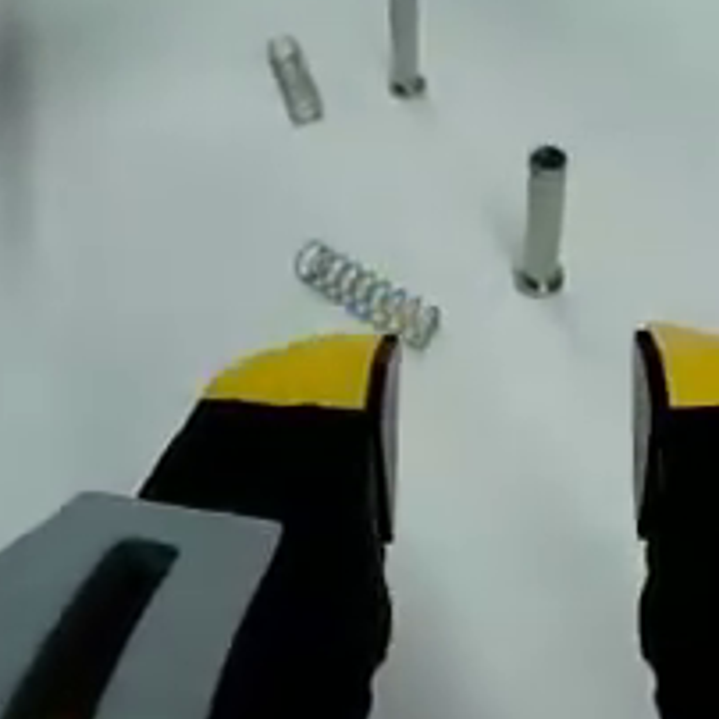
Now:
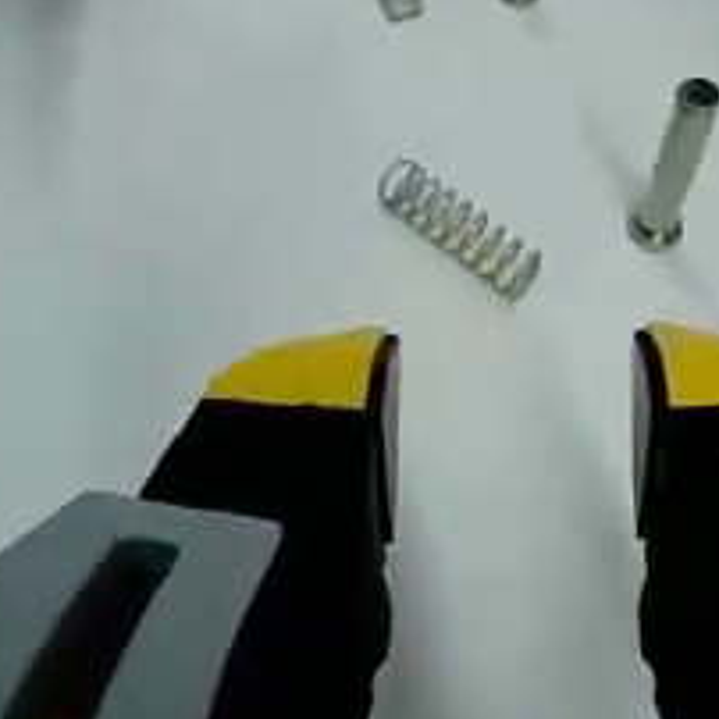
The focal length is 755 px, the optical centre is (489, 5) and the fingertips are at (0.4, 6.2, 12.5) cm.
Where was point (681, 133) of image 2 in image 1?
[541, 194]
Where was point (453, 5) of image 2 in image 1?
[350, 104]
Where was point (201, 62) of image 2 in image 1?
[136, 175]
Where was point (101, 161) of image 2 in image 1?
[58, 271]
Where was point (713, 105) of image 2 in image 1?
[562, 167]
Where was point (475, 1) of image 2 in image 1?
[368, 98]
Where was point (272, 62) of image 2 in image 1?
[196, 168]
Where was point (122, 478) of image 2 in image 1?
[118, 483]
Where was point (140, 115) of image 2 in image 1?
[88, 227]
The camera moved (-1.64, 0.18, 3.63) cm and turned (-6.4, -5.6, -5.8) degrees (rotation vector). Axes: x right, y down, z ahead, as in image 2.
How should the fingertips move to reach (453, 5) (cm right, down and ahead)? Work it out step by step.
In image 1: (350, 104)
Lens distortion: too large to triangulate
Depth by eye ≈ 29.6 cm
Right of the camera = (x - centre x) × depth / focal length = (453 - 489) × 29.6 / 755 = -1.4 cm
Down from the camera = (y - centre y) × depth / focal length = (5 - 5) × 29.6 / 755 = 0.0 cm
Offset = (right, down, depth) - fingertips = (-1.4, 0.0, 29.6) - (0.4, 6.2, 12.5) = (-1.8, -6.2, 17.1) cm
Between the fingers? no
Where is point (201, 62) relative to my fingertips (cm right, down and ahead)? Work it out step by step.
In image 1: (136, 175)
Lens distortion: too large to triangulate
Depth by eye ≈ 26.2 cm
Right of the camera ≈ -10.6 cm
Down from the camera ≈ 2.1 cm
Offset = (right, down, depth) - fingertips = (-10.6, 2.1, 26.2) - (0.4, 6.2, 12.5) = (-11.0, -4.1, 13.7) cm
Between the fingers? no
